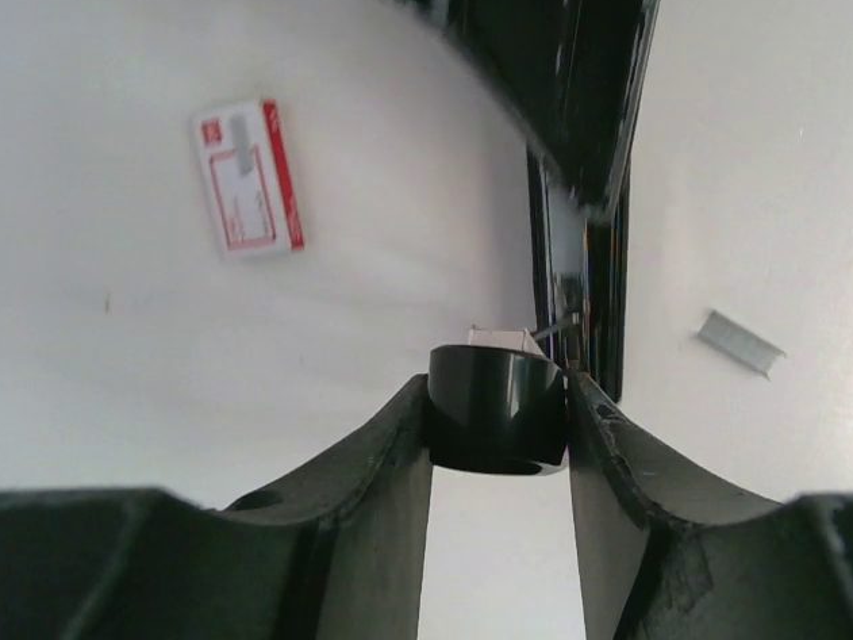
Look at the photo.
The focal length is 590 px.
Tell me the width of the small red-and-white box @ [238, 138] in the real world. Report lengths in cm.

4.1

